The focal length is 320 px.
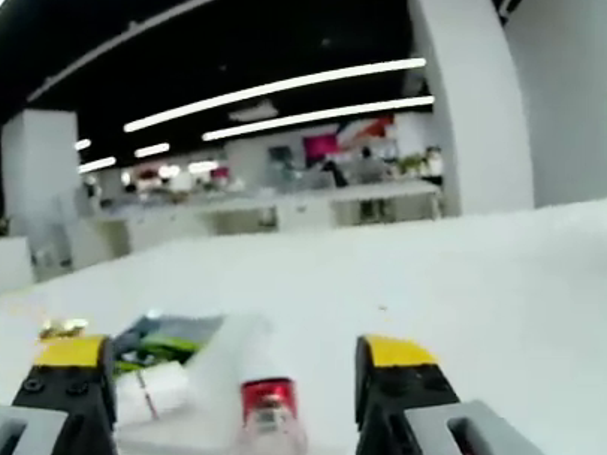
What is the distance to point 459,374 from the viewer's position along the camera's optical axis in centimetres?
22.1

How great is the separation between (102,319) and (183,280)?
0.683 ft

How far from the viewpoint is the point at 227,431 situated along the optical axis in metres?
0.188

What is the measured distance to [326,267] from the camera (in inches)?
23.63

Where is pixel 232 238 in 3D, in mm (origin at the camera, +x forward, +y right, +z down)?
(1027, -232, 38)

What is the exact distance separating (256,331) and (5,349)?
336mm

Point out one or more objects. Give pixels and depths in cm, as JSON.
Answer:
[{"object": "green packet", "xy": [156, 339], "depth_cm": 32.9}, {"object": "white tube", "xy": [156, 391], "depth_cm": 19.1}, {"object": "red-capped container", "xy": [268, 409], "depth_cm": 17.0}]

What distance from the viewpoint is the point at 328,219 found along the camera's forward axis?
7.537 feet

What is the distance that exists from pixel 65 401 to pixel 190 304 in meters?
0.420

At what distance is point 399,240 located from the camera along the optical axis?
0.729 metres

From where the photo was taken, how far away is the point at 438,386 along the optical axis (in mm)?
79

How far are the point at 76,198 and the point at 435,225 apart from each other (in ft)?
14.523

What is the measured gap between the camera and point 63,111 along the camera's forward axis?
350.9 centimetres

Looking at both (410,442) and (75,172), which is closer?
(410,442)

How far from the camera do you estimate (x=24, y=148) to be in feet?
9.572

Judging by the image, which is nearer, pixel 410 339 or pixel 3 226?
pixel 410 339

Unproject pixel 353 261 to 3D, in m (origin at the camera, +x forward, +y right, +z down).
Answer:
(0.612, 0.098, 0.065)

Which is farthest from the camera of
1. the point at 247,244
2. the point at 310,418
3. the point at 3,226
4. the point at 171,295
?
the point at 3,226
